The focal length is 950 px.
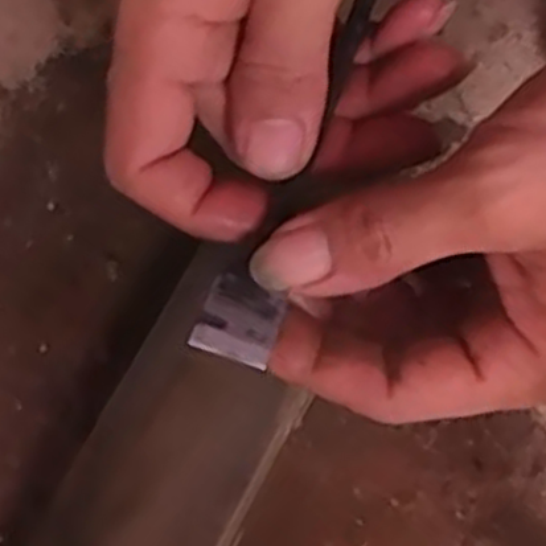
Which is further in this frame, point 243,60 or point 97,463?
point 97,463

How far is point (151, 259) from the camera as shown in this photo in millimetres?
383

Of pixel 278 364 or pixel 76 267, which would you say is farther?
pixel 76 267

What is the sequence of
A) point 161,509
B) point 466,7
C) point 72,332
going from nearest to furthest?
1. point 161,509
2. point 72,332
3. point 466,7

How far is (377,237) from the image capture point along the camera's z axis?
0.249m

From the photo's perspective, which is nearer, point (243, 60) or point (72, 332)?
point (243, 60)

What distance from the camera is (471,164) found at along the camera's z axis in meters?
0.233

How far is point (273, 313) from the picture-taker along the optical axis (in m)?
0.261

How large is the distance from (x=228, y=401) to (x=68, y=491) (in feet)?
0.207

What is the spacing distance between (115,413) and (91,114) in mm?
141

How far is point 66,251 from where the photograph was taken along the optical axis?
38.9 centimetres

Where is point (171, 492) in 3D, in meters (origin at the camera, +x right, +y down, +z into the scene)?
(-0.035, 0.076, 0.328)

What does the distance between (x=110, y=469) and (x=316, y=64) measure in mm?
158

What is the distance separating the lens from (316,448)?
35.7 centimetres

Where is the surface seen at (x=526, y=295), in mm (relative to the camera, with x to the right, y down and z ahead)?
(65, 6, 243)

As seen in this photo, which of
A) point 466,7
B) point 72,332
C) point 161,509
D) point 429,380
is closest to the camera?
point 429,380

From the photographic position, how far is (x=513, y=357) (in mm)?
243

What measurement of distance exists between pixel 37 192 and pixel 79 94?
0.158ft

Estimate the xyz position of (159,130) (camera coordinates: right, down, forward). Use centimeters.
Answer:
(-3.1, -3.9, 26.0)

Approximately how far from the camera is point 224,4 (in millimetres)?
251

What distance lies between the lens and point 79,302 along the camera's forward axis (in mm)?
380

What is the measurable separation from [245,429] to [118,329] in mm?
74

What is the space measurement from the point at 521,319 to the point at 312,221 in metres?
0.061
